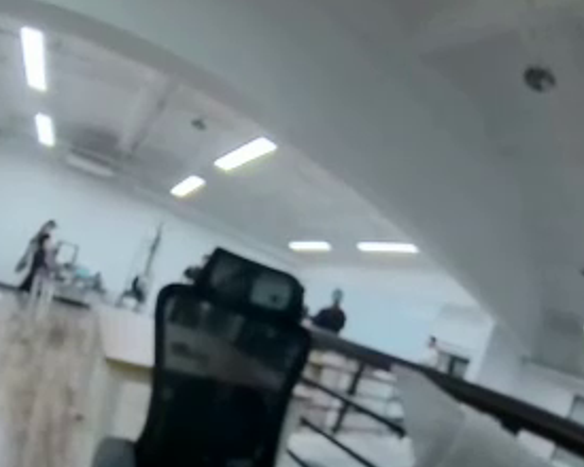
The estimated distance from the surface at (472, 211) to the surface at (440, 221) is 53 cm.
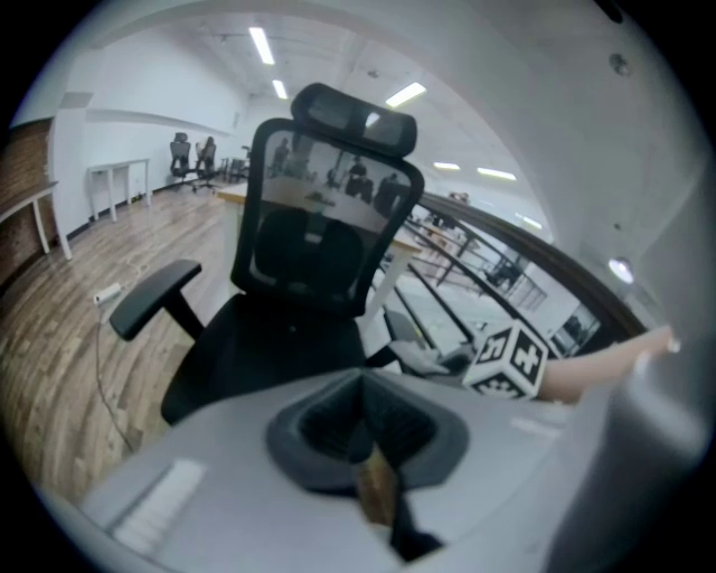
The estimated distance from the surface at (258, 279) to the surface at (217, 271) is 103 cm.
